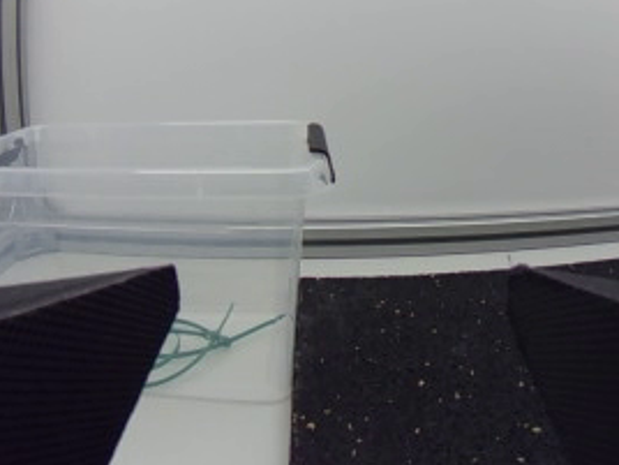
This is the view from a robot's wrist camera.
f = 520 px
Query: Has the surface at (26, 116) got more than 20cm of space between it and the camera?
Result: Yes
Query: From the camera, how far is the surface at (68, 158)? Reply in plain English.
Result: About 46.1cm.
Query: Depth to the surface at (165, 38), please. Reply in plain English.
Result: 57.0cm or so.
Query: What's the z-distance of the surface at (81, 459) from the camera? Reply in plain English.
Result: About 7.5cm.
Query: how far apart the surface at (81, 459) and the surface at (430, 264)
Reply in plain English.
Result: Somewhere around 53.5cm.
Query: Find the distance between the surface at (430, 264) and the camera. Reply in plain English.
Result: I'd estimate 58.1cm.
